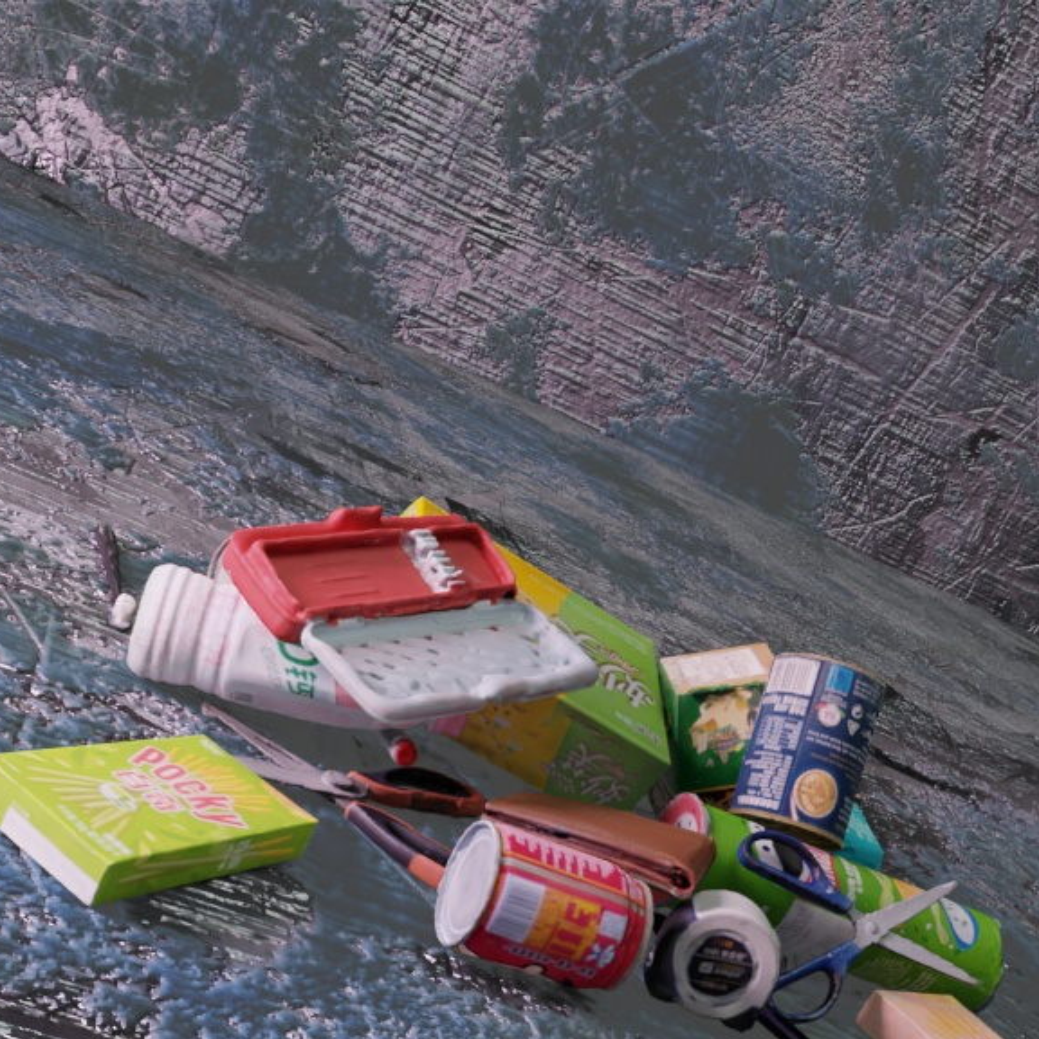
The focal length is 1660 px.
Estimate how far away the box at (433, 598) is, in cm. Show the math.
Edge pixels: (223, 555), (597, 673)
Actual size across the view ~ 22.7 cm
Size in pixels = sqrt((597 - 223)**2 + (673 - 555)**2) = 392 px
Depth = focal length * actual size / size in pixels = 1660 * 22.7 / 392 = 96.1 cm
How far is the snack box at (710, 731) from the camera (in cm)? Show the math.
Edge pixels: (717, 648), (717, 803)
Actual size across the view ~ 10.7 cm
Size in pixels = 803 - 648 = 155 px
Depth = focal length * actual size / size in pixels = 1660 * 10.7 / 155 = 114.6 cm
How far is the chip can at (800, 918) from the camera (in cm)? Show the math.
Edge pixels: (662, 818), (1002, 958)
Actual size across the view ~ 23.0 cm
Size in pixels = sqrt((1002 - 662)**2 + (958 - 818)**2) = 368 px
Depth = focal length * actual size / size in pixels = 1660 * 23.0 / 368 = 103.8 cm
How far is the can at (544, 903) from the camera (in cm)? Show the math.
Edge pixels: (442, 873), (649, 942)
Actual size across the view ~ 11.0 cm
Size in pixels = sqrt((649 - 442)**2 + (942 - 873)**2) = 218 px
Depth = focal length * actual size / size in pixels = 1660 * 11.0 / 218 = 83.8 cm
